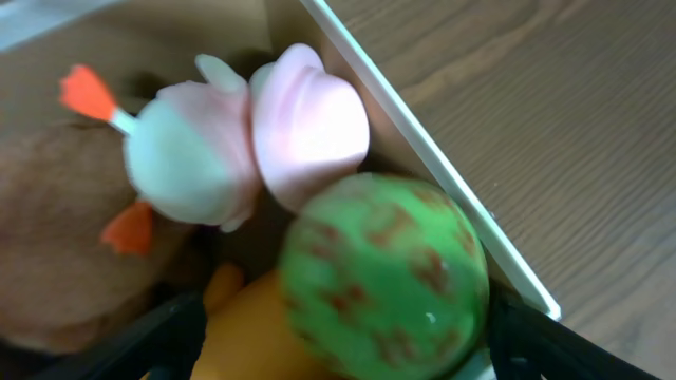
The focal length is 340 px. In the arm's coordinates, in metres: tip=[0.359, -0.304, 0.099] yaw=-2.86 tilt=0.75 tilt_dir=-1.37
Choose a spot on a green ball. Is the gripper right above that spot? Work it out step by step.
Green ball: pixel (386, 273)
Going straight down, the gripper lands at: (337, 311)
Error right in the picture ~ 0.011 m
Error up in the picture ~ 0.010 m
Picture right, in the arm's axes = (cos(yaw), sin(yaw)) = (cos(-2.86), sin(-2.86)) = (-0.961, -0.278)
Picture up, in the arm's axes = (-sin(yaw), cos(yaw)) = (0.278, -0.961)
Move = error right * picture right + error up * picture up = 0.011 * (-0.961, -0.278) + 0.010 * (0.278, -0.961) = (-0.008, -0.013) m
Goal = tip + move = (0.359, -0.304) + (-0.008, -0.013) = (0.351, -0.317) m
Length of the move = sqrt((-0.008)**2 + (-0.013)**2) = 0.015 m
Lined up (within 0.02 m)? 0.015 < 0.02, so yes
